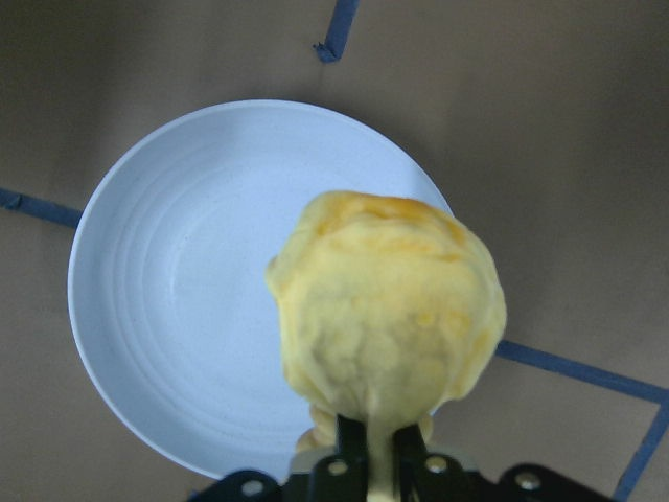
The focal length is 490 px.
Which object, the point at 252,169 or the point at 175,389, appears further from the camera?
the point at 175,389

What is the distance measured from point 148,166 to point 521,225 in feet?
0.622

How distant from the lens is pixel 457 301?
0.456ft

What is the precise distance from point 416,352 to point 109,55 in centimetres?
21.1

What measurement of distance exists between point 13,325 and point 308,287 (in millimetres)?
218

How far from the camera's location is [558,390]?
276 mm

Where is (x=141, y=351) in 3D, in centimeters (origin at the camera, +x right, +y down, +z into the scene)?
(-10.5, 5.4, 26.2)

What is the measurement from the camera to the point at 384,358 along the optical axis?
0.441ft

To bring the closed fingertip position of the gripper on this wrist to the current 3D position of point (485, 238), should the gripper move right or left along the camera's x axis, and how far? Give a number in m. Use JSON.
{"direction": "right", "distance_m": 0.067}

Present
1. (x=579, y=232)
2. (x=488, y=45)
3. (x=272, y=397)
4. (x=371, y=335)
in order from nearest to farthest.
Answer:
(x=371, y=335)
(x=488, y=45)
(x=579, y=232)
(x=272, y=397)

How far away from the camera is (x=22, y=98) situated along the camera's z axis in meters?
0.244

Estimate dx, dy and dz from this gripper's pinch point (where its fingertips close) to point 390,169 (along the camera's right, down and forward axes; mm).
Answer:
(14, -97, 74)

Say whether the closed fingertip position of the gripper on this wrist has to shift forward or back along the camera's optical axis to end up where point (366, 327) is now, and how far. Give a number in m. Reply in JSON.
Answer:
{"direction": "back", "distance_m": 0.024}

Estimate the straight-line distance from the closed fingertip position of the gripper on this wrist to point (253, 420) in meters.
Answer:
0.136

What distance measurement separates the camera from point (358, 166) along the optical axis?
0.786ft

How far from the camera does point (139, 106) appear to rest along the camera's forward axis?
245mm

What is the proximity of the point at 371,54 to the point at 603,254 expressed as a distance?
16.0 cm

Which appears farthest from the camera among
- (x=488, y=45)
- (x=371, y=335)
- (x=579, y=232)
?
(x=579, y=232)

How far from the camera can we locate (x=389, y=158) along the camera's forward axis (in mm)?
231

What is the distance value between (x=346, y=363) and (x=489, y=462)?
0.197m

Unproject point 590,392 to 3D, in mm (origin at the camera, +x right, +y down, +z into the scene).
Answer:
(144, 81, 276)

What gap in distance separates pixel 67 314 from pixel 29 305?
0.021m

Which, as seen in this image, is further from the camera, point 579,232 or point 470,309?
point 579,232

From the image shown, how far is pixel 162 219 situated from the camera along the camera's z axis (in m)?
0.251

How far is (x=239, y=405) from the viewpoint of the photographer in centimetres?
27.6

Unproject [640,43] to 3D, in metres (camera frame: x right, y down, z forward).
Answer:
(0.148, -0.101, 0.235)

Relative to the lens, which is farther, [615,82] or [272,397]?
[272,397]
